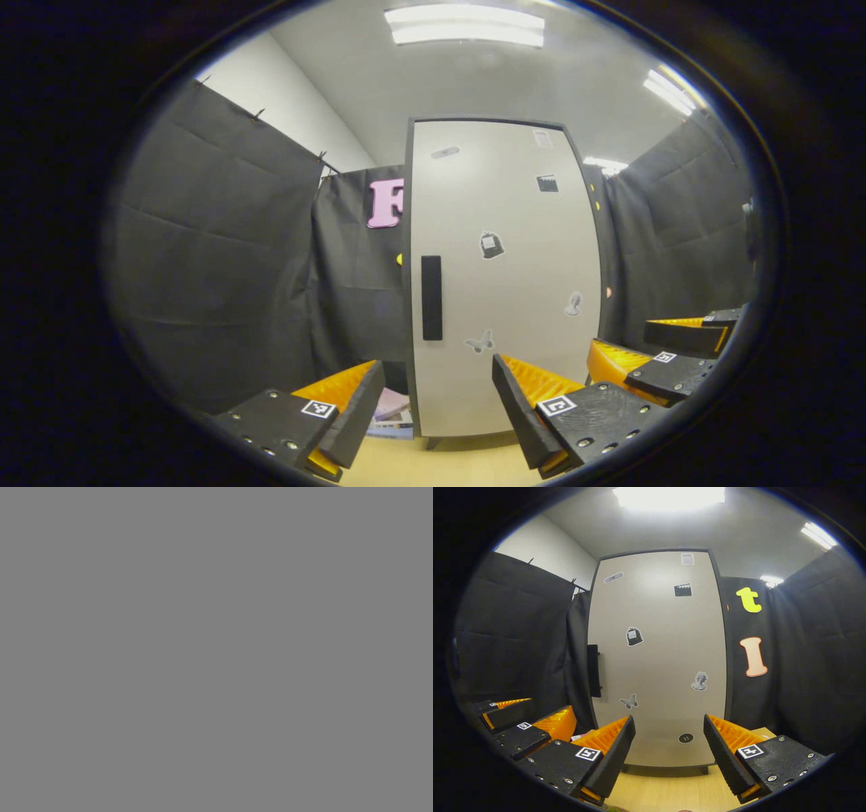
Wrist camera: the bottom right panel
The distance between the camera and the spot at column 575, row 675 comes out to 830 mm.
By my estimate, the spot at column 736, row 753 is 55 mm from the camera.
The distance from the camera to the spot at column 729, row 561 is 1097 mm.
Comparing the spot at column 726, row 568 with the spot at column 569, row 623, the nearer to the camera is the spot at column 569, row 623.
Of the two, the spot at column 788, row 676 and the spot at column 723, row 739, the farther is the spot at column 788, row 676.
